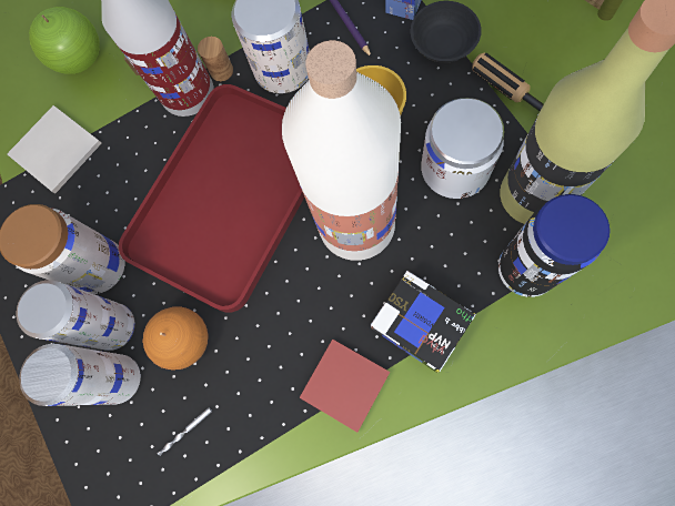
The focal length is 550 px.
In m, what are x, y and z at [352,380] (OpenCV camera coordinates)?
(0.016, 0.133, 0.572)

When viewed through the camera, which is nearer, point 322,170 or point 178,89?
point 322,170

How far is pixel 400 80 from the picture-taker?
58.1 cm

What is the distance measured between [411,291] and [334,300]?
0.09 m

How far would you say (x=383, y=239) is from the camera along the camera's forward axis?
57.4 cm

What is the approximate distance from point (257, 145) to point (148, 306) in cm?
22.7

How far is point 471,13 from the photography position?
656 millimetres

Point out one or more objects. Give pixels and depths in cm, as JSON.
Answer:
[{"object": "jar", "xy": [554, 244], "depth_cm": 44.4}, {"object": "box", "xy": [422, 321], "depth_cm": 56.0}, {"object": "bowl", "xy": [445, 31], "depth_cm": 67.5}, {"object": "tile", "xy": [344, 385], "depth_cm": 57.2}]

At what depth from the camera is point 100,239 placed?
0.58 metres

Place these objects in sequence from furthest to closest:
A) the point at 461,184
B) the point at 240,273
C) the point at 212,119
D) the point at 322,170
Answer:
the point at 212,119
the point at 240,273
the point at 461,184
the point at 322,170

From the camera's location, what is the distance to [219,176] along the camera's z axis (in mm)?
651

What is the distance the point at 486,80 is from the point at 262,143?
0.911ft

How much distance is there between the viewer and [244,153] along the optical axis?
65.6cm

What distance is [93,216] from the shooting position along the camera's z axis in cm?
65.5

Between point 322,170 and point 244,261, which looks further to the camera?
point 244,261

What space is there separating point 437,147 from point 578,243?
0.17 meters

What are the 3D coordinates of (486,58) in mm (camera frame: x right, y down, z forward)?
(175, -228, 638)

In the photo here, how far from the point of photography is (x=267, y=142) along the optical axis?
0.66 m
